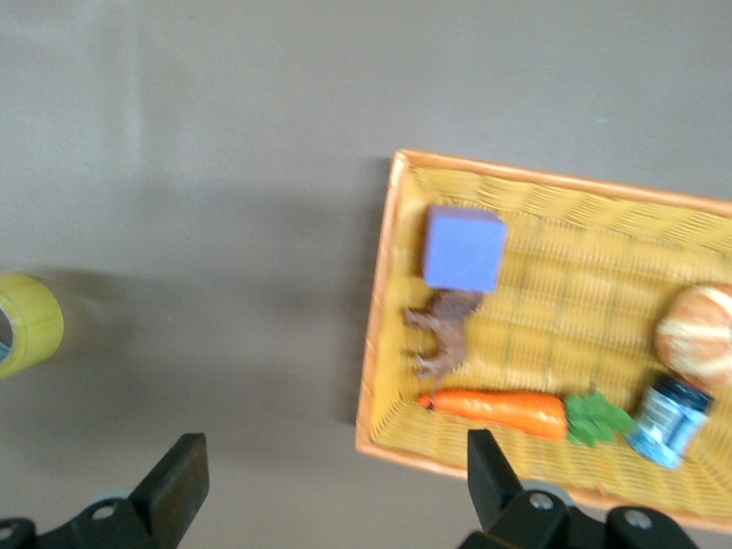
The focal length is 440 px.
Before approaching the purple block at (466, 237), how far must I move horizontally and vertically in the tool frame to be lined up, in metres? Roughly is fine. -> right 0.09 metres, up 0.07 metres
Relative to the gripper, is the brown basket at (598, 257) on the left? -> no
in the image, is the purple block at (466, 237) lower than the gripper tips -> no
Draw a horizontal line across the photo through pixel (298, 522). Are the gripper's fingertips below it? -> no
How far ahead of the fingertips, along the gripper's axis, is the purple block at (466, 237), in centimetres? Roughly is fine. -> about 21 centimetres
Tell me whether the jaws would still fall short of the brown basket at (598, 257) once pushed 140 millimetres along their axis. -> yes
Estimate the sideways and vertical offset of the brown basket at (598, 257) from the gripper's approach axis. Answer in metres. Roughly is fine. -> right 0.23 metres, up 0.05 metres
